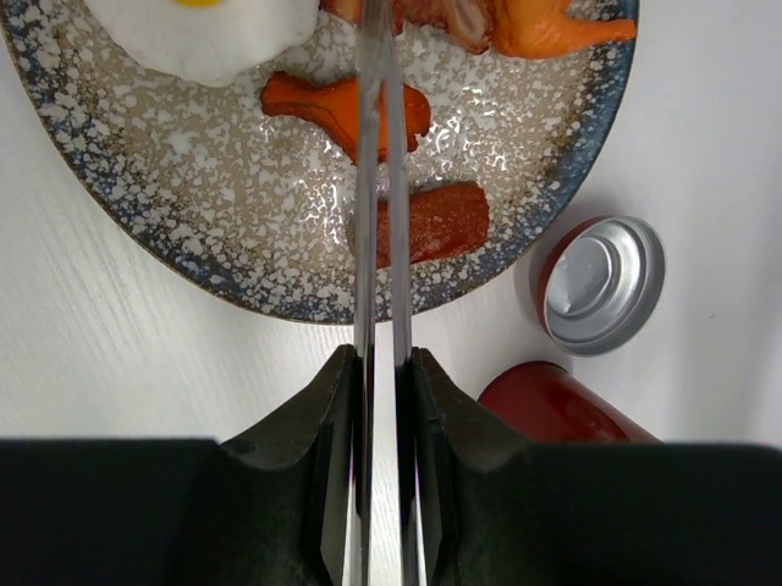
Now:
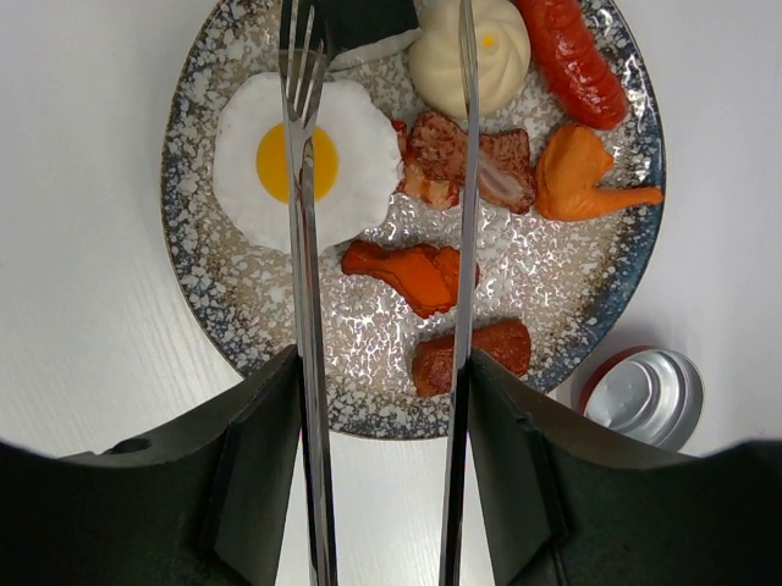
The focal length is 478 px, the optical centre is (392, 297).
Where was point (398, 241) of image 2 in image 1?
[332, 77]
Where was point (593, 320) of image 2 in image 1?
[555, 184]
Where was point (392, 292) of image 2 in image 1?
[327, 144]
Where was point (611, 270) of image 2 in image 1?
[576, 126]
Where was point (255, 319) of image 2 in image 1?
[154, 173]
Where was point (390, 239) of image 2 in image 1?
[321, 75]
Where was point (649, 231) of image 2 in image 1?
[618, 77]
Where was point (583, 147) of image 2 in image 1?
out of view
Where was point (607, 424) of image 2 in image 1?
[564, 313]
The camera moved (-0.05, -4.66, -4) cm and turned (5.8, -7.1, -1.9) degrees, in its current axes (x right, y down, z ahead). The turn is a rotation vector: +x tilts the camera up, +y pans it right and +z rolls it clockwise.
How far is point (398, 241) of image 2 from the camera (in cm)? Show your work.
Match in image 1: (332, 77)
Lens distortion: small
Without the rotation = (332, 77) rotated by (-5.8, 7.1, 1.9) degrees = (399, 134)
Parallax in y = 134 - 241 = -107 px
Pixels from centre = 134 - 297 = -163 px
Depth = (focal length * move down - pixels from centre * move ahead) / parallax = (478 * (-4.66) - (-163) * (-4)) / (-107) = (-2227.48 - 652) / (-107) = -2879.48 / (-107) = 26.9 cm
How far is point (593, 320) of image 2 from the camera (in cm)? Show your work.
Match in image 1: (555, 184)
Lens distortion: small
Without the rotation = (555, 184) rotated by (-5.8, 7.1, 1.9) degrees = (624, 236)
Parallax in y = 236 - 320 = -84 px
Pixels from centre = 236 - 297 = -61 px
Depth = (focal length * move down - pixels from centre * move ahead) / parallax = (478 * (-4.66) - (-61) * (-4)) / (-84) = (-2227.48 - 244) / (-84) = -2471.48 / (-84) = 29.4 cm
